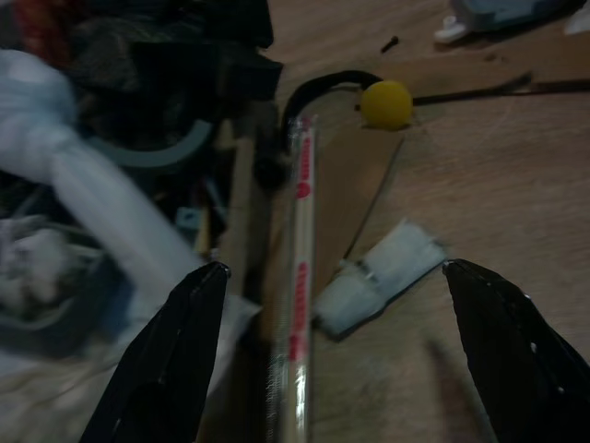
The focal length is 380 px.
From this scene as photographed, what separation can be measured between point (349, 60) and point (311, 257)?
0.204 meters

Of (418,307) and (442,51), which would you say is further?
(442,51)

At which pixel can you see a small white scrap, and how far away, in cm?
[378,277], 17.4 cm

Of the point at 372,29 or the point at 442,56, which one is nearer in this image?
the point at 442,56

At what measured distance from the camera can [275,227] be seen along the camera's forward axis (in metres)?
0.226

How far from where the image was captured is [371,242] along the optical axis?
8.00 inches

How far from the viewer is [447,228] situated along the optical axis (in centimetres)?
19.4

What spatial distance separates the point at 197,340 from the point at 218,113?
155mm

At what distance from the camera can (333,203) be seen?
22.1cm

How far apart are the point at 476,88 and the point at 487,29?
5.5 cm

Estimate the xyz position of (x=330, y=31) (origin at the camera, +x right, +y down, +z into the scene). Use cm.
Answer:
(3.1, -18.0, 35.9)

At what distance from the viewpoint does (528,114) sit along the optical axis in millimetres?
220

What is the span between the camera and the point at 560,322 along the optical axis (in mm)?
154

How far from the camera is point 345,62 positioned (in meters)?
0.321

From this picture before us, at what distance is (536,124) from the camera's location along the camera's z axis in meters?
0.214

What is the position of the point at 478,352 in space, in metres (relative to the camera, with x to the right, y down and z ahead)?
(0.044, 0.032, 0.091)

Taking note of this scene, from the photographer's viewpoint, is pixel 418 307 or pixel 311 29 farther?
pixel 311 29

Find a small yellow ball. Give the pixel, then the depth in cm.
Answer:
[385, 103], 24.0 cm

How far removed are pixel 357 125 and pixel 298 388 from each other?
178 mm
